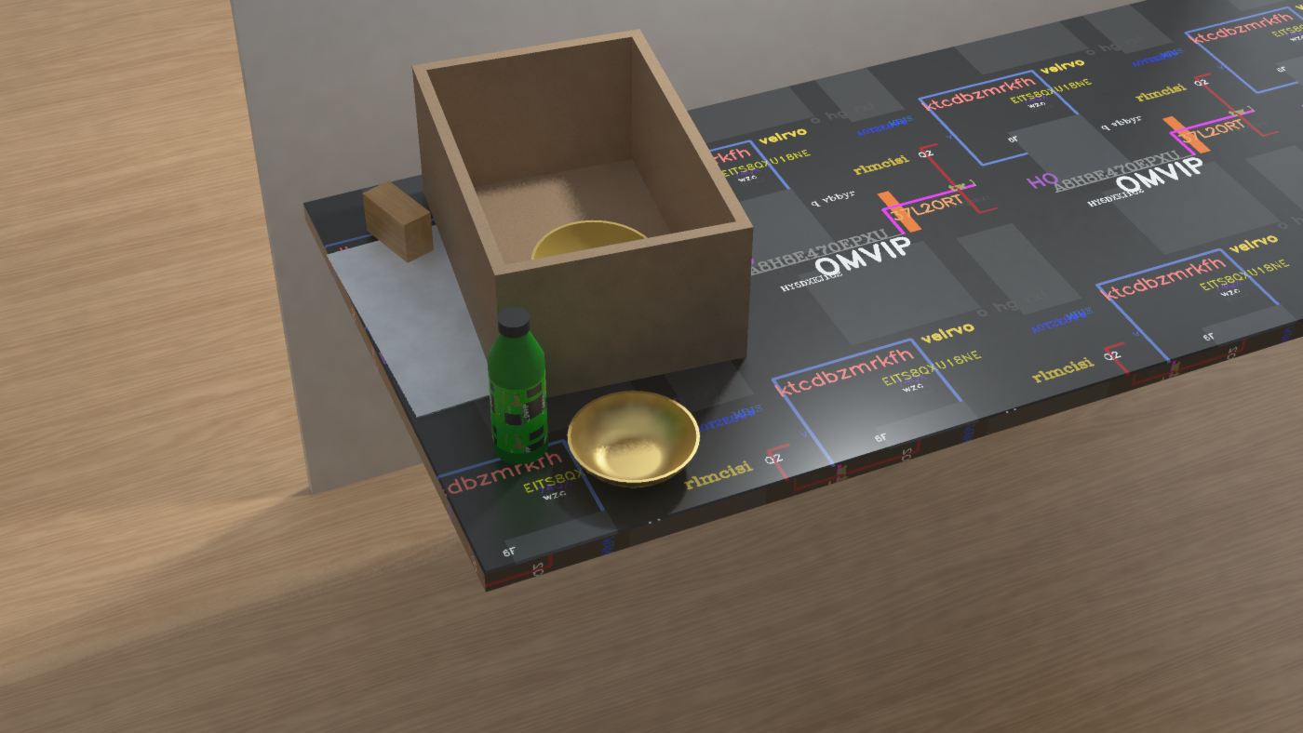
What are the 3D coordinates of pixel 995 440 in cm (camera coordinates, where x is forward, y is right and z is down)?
(282.4, 51.3, 11.0)

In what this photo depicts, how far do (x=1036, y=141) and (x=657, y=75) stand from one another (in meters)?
0.500

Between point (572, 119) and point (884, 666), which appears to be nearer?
point (572, 119)

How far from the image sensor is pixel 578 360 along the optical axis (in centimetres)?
190.0

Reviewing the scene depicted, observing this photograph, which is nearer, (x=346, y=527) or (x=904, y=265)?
(x=904, y=265)

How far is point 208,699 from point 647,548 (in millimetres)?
628

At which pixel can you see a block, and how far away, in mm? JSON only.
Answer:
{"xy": [398, 221], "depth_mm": 2049}

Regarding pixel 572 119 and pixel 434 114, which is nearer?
pixel 434 114

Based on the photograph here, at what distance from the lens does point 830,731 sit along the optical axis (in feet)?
7.948

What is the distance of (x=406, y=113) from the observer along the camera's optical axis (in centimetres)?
238.3

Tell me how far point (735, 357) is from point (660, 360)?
0.084m

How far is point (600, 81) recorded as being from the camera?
2.140m

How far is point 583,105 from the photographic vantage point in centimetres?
215.4

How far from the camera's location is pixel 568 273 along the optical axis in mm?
1822

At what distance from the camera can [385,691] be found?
2.466m

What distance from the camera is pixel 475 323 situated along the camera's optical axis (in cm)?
198.7

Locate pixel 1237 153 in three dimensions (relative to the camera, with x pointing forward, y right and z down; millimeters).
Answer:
(2245, 694, -252)

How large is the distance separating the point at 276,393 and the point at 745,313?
3.859ft
